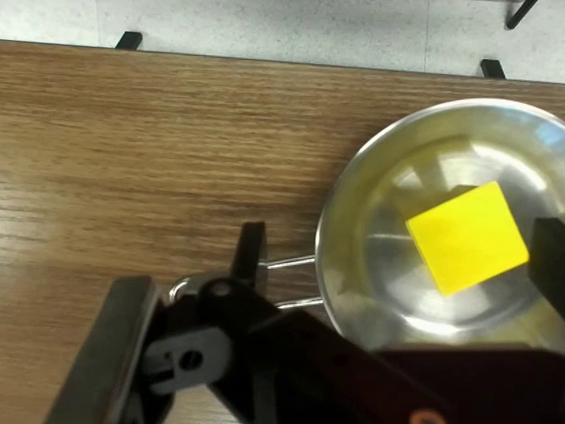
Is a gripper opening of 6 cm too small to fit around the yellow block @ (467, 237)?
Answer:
No.
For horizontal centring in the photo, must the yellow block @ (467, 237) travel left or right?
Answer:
Left.
